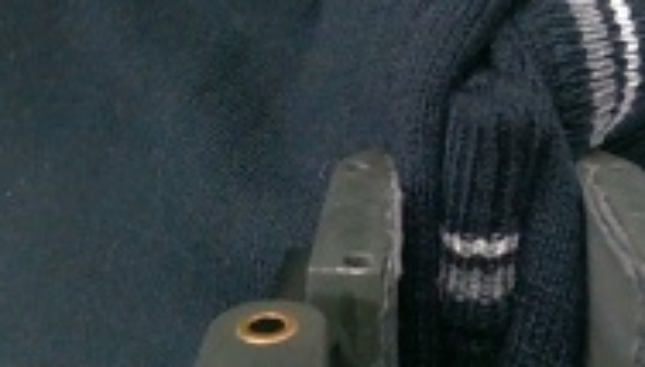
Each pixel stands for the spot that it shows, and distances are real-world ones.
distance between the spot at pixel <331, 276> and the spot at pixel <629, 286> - 1.2 inches
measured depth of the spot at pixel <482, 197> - 3.4 inches
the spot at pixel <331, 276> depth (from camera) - 2.9 inches
